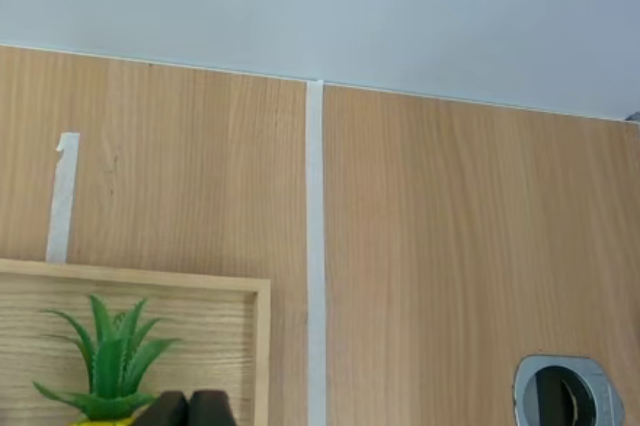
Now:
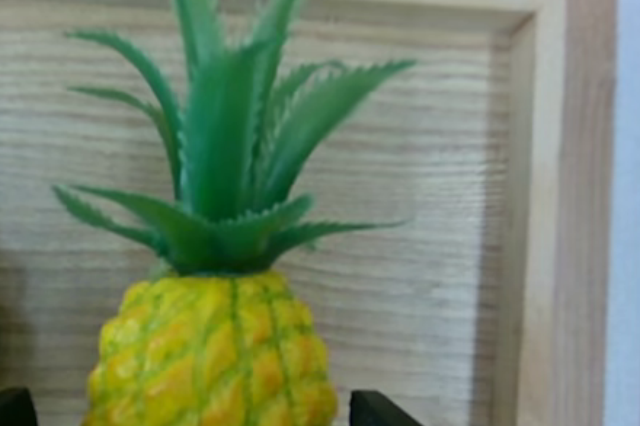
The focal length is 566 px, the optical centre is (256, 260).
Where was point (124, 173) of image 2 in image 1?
[61, 366]
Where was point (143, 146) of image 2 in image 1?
[71, 352]
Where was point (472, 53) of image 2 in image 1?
[235, 304]
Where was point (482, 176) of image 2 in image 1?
[240, 364]
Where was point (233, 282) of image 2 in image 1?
[114, 423]
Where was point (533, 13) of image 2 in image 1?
[256, 292]
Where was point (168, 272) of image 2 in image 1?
[85, 419]
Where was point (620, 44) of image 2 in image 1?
[309, 296]
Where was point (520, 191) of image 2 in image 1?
[254, 373]
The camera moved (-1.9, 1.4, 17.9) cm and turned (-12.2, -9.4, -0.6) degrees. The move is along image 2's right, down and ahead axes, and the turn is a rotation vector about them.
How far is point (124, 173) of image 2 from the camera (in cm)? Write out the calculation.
Match in image 1: (61, 366)
Lens distortion: small
Without the rotation = (61, 366) rotated by (12.2, 9.4, 0.6) degrees = (162, 241)
Disparity in y = 241 - 173 = 68 px
Pixels from centre = 241 - 260 = -19 px
Depth = (focal length * move down - pixels from centre * move ahead) / disparity = (566 * 1.4 - (-19) * 17.9) / 68 = (792.4 - (-340.1)) / 68 = 1132.5 / 68 = 16.7 cm
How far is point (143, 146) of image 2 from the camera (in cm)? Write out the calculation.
Match in image 1: (71, 352)
Lens distortion: small
Without the rotation = (71, 352) rotated by (12.2, 9.4, 0.6) degrees = (171, 228)
Disparity in y = 228 - 146 = 82 px
Pixels from centre = 228 - 260 = -32 px
Depth = (focal length * move down - pixels from centre * move ahead) / disparity = (566 * 1.4 - (-32) * 17.9) / 82 = (792.4 - (-572.8)) / 82 = 1365.2 / 82 = 16.6 cm
